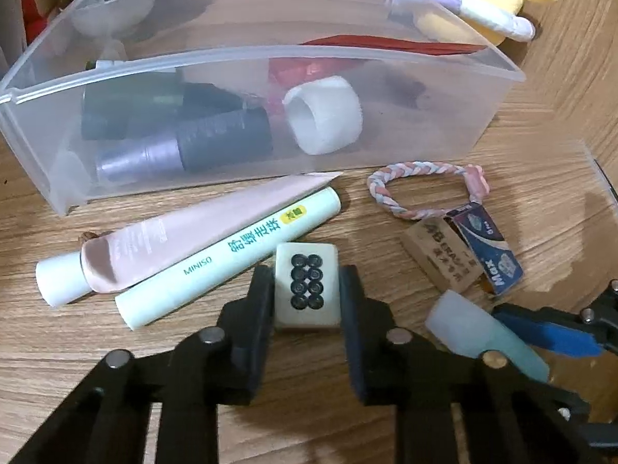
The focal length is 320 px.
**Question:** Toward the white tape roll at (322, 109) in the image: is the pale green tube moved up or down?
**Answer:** up

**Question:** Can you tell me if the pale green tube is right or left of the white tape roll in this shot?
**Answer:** left

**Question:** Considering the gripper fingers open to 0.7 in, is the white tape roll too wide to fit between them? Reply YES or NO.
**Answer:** YES

